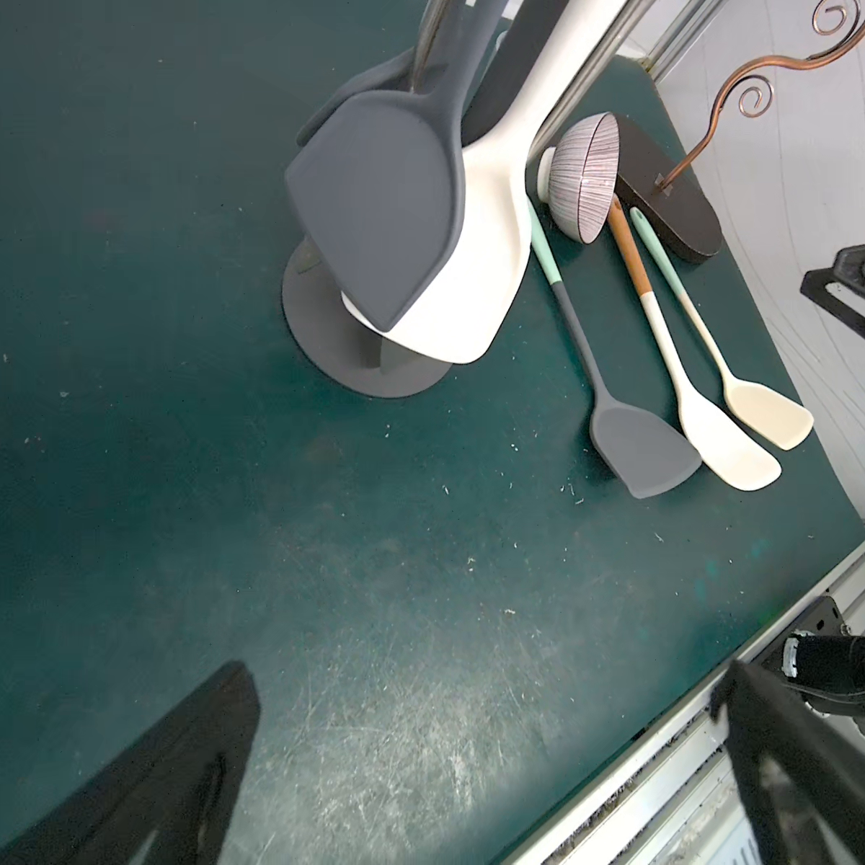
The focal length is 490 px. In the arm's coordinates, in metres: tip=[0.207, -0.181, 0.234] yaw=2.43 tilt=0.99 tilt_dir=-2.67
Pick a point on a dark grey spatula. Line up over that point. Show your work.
Dark grey spatula: pixel (649, 455)
Where the gripper would land: (297, 663)
Gap right in the image ≈ 0.261 m
Gap up in the image ≈ 0.149 m
Image right, in the arm's axes = (cos(yaw), sin(yaw)) = (cos(2.43), sin(2.43)) = (-0.757, 0.653)
Image up, in the arm's axes = (-sin(yaw), cos(yaw)) = (-0.653, -0.757)
Move = gap right × image right + gap up × image up = 0.261 × (-0.757, 0.653) + 0.149 × (-0.653, -0.757) = (-0.295, 0.058) m
Goal = tip + move = (0.207, -0.181) + (-0.295, 0.058) = (-0.088, -0.123) m
Distance to move = √((-0.295)² + 0.058²) = 0.301 m
Lined up to begin with (within 0.02 m)? 0.301 ≥ 0.02, so no
